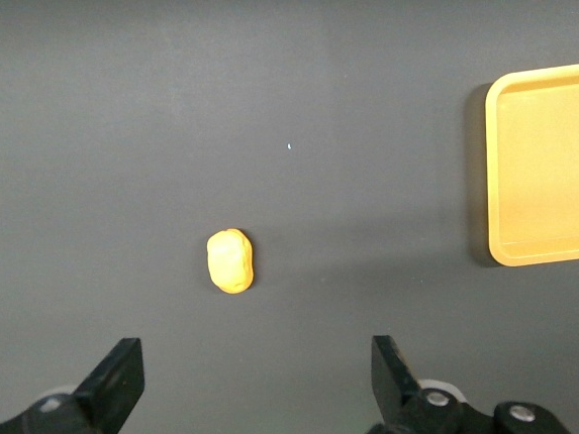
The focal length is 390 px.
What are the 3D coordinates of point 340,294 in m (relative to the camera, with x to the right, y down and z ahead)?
(0.076, 0.116, 0.591)

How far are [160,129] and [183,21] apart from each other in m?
0.15

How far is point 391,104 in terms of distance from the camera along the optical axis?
21.01 inches

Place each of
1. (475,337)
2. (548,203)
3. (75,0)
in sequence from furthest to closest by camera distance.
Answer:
(475,337)
(548,203)
(75,0)

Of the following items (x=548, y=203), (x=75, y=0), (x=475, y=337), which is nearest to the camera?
(x=75, y=0)

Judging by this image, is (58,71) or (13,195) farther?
(13,195)

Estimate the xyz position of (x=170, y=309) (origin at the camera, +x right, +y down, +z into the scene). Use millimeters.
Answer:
(-183, 141, 596)

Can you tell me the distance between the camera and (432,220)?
22.33 inches

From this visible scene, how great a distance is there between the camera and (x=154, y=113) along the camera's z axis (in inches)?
21.08

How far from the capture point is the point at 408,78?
0.53 meters

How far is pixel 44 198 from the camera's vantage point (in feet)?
1.84

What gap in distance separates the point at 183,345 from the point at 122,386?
510mm

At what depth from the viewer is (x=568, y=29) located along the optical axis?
1.686 ft

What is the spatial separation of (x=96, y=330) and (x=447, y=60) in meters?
0.65

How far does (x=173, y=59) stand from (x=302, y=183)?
0.797 feet

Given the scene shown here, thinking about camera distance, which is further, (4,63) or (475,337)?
(475,337)

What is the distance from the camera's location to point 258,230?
0.57m

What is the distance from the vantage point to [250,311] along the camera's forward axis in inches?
23.51

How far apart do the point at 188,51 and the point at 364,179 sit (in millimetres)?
296

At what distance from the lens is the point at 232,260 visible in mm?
535

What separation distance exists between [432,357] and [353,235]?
0.774 ft

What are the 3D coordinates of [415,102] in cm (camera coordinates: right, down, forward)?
(17.2, -15.6, 53.3)
